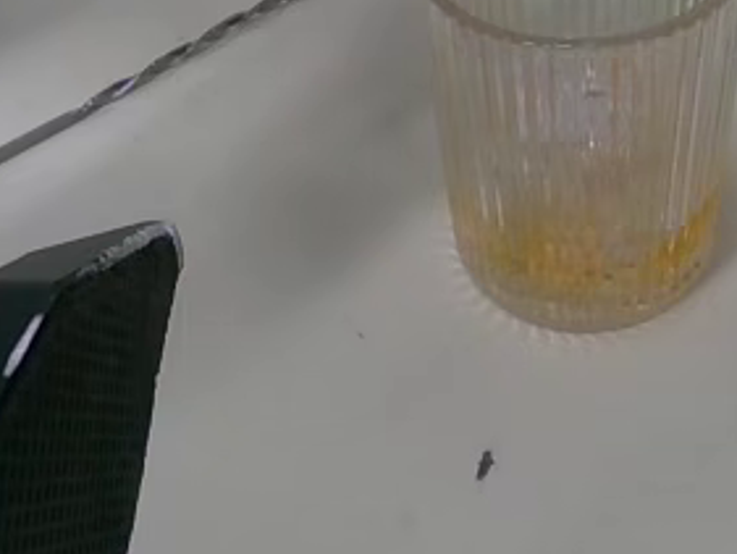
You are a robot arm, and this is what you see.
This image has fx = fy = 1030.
what depth is the spot at pixel (722, 368) at
I need it in meters. -> roughly 0.238 meters
Given 0.05 meters, is the spot at pixel (127, 460) nearer the camera than that? Return a boolean. -> false
Quick one: depth of the spot at pixel (392, 287)? I need it in meters. -> roughly 0.266 meters
Give the depth of the spot at pixel (515, 171) relative to the camera. I need it in meters. -> roughly 0.214 meters
distance camera the spot at pixel (334, 19)
I need it in meters. -> roughly 0.330 meters
